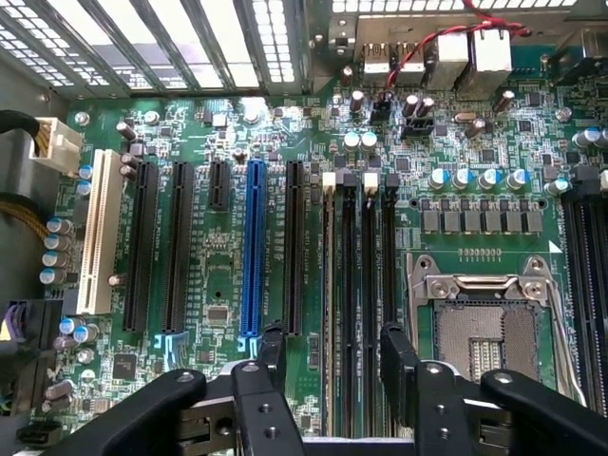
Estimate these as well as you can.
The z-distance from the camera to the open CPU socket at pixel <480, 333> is 182 millimetres.
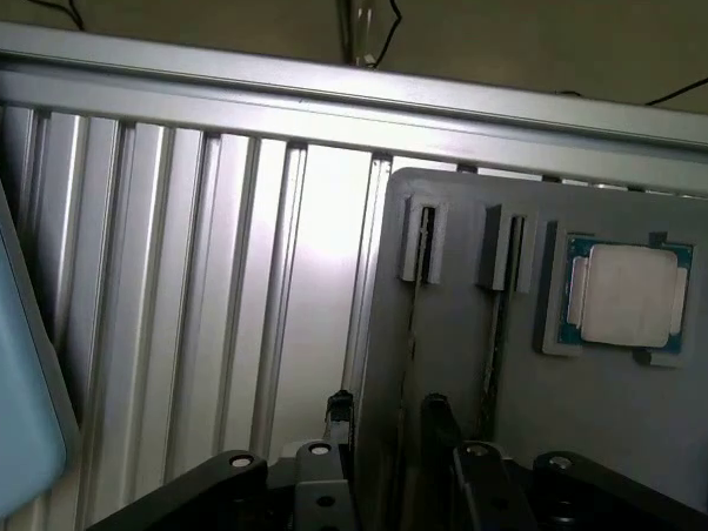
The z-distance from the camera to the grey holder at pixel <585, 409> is 208 millimetres.
